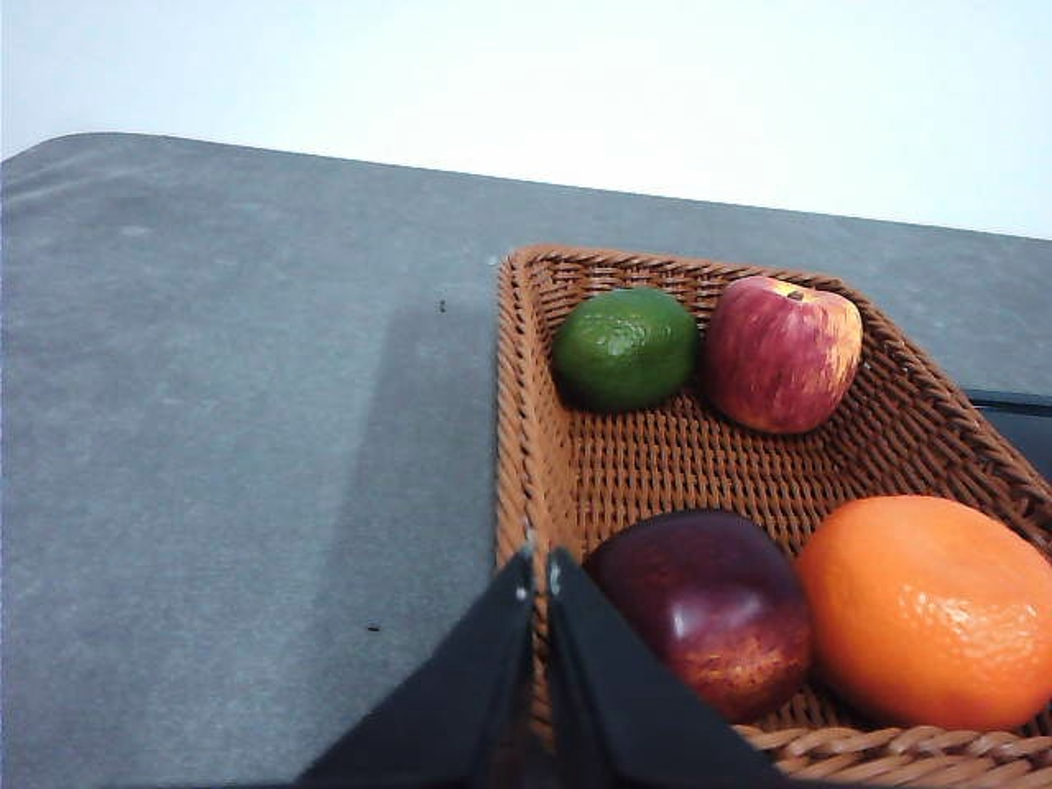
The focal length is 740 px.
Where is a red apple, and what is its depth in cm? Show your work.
Pixel: (783, 341)
Endpoints: (705, 339), (853, 375)
Span in the image = √((853 - 705)² + (375 - 339)²) = 152 px
Actual span ≈ 6.9 cm
Distance from the camera = focal length × actual span / span in the image = 740 × 6.9 / 152 = 33.6 cm
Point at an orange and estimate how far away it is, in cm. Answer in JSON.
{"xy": [929, 599], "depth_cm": 20.7}
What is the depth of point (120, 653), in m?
0.23
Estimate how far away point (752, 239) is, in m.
0.66
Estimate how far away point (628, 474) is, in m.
0.33
